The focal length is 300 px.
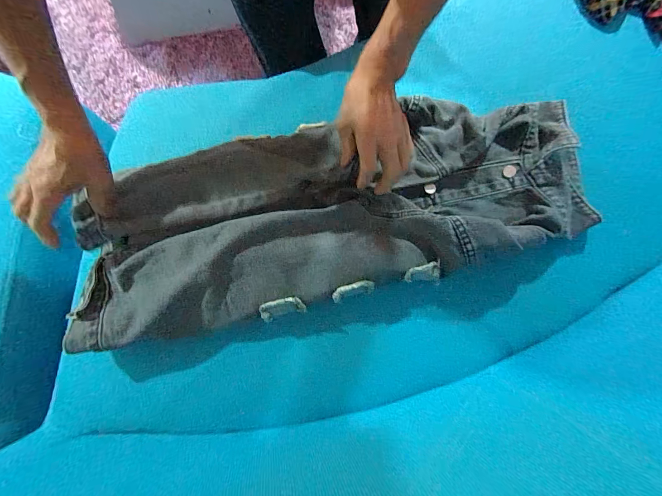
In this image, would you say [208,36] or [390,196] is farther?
[208,36]

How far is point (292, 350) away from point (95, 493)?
0.309 meters

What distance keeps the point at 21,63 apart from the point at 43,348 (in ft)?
1.475

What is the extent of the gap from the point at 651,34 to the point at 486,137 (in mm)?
379

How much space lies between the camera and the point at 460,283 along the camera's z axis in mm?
402

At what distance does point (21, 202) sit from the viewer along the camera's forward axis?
0.330m

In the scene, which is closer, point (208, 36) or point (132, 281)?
point (132, 281)

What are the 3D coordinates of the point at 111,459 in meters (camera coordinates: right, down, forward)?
(-0.299, 0.288, 0.408)

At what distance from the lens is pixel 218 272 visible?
368 millimetres

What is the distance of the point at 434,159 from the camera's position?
0.426 meters

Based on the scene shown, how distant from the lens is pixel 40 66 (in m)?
0.302

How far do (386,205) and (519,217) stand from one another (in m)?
0.191

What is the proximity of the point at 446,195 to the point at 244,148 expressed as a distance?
29.4cm

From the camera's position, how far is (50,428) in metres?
0.413

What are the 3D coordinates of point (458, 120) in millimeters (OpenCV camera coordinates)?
(181, -181, 424)

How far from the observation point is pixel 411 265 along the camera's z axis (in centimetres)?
38.3

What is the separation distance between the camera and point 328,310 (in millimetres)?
398

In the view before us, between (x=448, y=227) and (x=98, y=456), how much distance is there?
55.9 cm

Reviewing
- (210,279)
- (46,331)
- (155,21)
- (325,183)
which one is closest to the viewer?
(210,279)

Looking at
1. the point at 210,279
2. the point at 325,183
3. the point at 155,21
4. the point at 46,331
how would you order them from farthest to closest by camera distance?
the point at 155,21
the point at 46,331
the point at 325,183
the point at 210,279

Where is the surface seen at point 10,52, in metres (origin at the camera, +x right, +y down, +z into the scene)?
(-0.301, -0.184, 0.281)

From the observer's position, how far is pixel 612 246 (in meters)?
0.528

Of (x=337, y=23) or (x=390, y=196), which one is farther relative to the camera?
(x=337, y=23)
